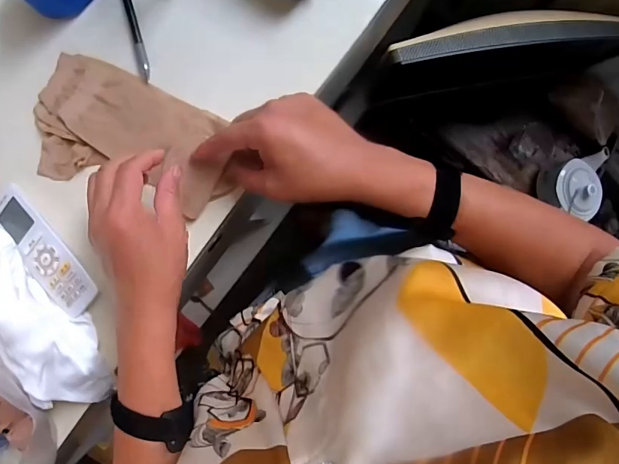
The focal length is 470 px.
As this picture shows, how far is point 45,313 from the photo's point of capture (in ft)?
1.252

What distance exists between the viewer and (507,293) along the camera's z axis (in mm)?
261

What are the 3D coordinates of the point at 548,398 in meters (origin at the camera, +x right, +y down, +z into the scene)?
(0.116, 0.068, 0.185)

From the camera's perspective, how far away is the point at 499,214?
341mm

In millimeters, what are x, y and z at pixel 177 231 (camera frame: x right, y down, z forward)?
(-103, -1, 354)

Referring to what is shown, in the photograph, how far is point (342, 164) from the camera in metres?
0.348

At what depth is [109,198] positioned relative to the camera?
32.7 centimetres

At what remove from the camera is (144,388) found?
33.2 centimetres

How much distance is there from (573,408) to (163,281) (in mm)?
284

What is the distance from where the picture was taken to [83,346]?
1.316ft

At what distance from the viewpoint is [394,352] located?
242mm

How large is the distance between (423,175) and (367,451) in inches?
8.36

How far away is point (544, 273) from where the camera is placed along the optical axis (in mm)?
335

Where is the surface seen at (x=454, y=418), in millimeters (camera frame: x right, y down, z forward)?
(75, 85, 205)

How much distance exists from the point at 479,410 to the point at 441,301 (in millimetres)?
64
